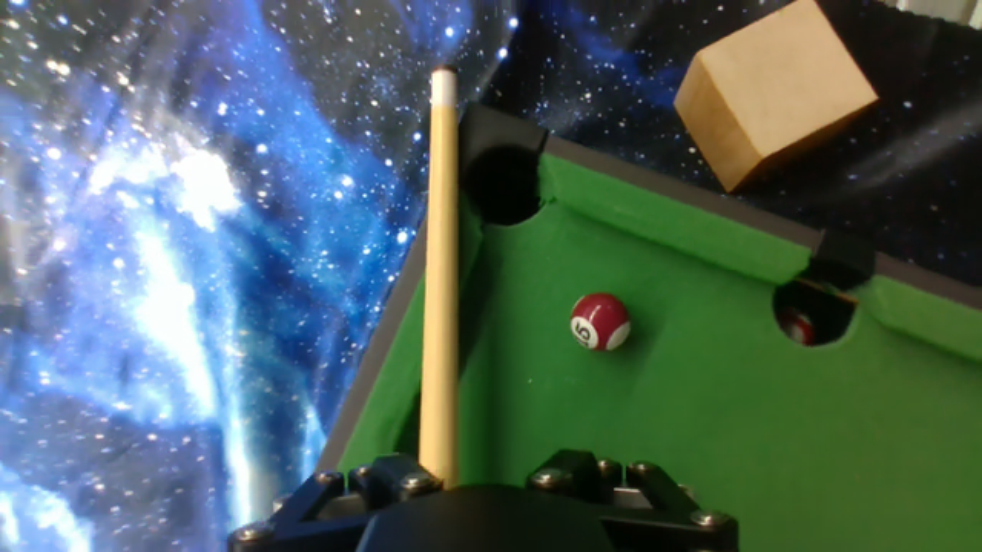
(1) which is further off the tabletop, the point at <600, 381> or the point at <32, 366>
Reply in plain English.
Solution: The one that's higher is the point at <600, 381>.
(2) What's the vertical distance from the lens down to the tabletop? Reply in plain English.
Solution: The camera is 36.2 cm above the tabletop.
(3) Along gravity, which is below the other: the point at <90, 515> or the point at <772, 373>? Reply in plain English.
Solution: The one that's lower is the point at <90, 515>.
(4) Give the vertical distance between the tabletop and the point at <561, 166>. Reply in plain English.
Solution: Relative to the tabletop, the height of the point at <561, 166> is 6.6 cm.
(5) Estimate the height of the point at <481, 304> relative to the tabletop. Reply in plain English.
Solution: Relative to the tabletop, the height of the point at <481, 304> is 5.0 cm.
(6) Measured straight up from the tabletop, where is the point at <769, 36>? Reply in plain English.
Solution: Measured up from the tabletop, the point at <769, 36> is at 5.7 cm.
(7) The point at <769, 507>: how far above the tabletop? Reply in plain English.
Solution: Measured up from the tabletop, the point at <769, 507> is at 5.0 cm.
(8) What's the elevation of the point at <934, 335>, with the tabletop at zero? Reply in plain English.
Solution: Measured up from the tabletop, the point at <934, 335> is at 6.4 cm.
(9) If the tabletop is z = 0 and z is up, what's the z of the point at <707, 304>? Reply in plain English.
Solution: Relative to the tabletop, the height of the point at <707, 304> is 5.2 cm.
